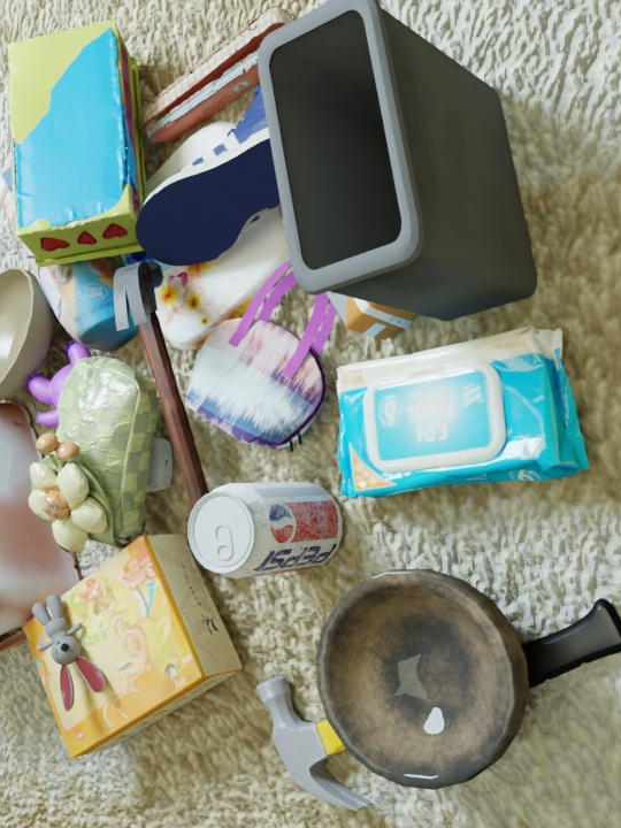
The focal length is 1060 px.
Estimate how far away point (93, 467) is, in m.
0.948
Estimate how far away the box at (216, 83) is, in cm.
101.0
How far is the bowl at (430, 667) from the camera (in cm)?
81.2
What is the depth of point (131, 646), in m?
0.985
